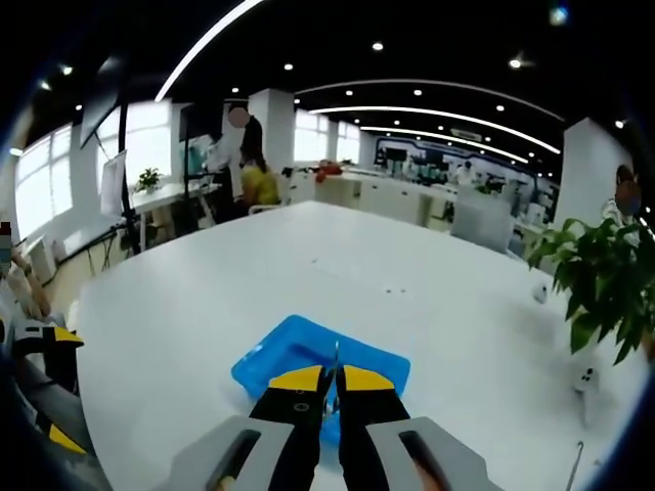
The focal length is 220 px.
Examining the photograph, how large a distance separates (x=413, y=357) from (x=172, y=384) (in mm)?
348

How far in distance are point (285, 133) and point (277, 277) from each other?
4326mm

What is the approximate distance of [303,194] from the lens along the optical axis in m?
3.226

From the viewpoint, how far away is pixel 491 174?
3766 mm

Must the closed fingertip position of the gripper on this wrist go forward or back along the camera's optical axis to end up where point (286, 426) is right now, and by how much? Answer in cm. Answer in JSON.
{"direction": "back", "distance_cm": 7.4}

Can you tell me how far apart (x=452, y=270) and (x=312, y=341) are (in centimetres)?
46.4

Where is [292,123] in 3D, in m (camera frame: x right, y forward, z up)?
(-0.789, 3.793, 2.881)

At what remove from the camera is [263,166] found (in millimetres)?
1829

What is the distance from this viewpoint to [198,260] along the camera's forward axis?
501 millimetres

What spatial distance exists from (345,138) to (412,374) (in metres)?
6.028

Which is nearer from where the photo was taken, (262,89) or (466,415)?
(466,415)

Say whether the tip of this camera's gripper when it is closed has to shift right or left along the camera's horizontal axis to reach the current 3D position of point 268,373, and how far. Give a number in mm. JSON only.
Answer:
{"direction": "left", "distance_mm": 83}

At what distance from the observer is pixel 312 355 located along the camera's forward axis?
0.277 m

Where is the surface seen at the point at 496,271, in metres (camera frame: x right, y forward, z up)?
(0.553, 0.561, -0.033)

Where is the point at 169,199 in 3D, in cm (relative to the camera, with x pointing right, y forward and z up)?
(-149.4, 154.5, 57.3)

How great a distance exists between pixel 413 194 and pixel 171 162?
13.855 ft

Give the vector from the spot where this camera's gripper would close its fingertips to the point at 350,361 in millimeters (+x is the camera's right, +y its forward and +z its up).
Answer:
(22, 130, -66)

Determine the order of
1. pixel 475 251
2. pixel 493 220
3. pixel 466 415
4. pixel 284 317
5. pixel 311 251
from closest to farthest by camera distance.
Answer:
pixel 466 415 < pixel 284 317 < pixel 311 251 < pixel 475 251 < pixel 493 220

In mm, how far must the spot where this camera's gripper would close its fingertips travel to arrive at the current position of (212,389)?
201

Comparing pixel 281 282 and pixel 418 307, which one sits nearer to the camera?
pixel 418 307

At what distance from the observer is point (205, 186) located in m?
1.884

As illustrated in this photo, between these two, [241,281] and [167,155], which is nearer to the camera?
[241,281]

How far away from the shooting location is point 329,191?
3200mm

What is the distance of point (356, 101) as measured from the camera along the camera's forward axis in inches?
158.71

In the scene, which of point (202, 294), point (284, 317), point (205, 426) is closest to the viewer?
point (205, 426)

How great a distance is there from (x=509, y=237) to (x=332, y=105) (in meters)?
5.064

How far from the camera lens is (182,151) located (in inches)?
51.93
